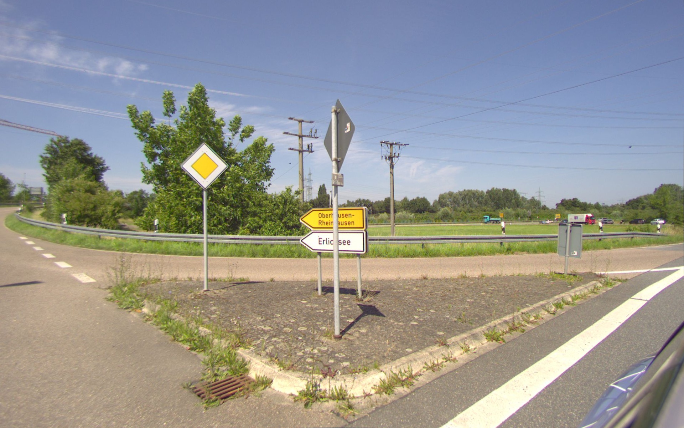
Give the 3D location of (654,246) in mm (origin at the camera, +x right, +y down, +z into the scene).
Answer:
(16909, 1873, 18848)

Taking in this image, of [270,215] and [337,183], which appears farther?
[270,215]

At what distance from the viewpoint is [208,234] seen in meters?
17.0

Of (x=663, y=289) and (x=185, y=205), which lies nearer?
(x=663, y=289)

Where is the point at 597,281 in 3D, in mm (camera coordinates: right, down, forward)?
(5545, 1458, 7526)

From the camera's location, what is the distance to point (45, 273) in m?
8.99

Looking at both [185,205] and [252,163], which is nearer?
[185,205]

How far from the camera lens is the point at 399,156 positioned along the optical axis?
5102 cm

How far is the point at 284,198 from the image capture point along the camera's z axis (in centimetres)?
1789

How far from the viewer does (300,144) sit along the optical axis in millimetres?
49562

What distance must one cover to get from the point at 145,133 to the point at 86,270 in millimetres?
9853

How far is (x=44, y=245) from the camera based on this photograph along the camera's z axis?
16.1 metres

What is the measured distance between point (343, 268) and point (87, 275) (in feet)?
21.6

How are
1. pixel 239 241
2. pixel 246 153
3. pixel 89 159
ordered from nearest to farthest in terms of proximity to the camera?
pixel 239 241 < pixel 246 153 < pixel 89 159

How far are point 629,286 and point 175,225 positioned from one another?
56.9 ft

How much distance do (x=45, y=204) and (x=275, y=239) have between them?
3499 centimetres

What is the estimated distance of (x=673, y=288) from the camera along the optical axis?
722 cm

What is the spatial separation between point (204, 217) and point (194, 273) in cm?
811

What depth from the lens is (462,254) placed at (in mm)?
14227

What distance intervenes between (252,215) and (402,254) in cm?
844

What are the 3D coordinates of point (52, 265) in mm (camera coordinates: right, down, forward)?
(-8431, 1568, 10453)

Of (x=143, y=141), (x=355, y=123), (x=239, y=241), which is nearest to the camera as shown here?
(x=355, y=123)

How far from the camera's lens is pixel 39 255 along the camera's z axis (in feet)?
41.4
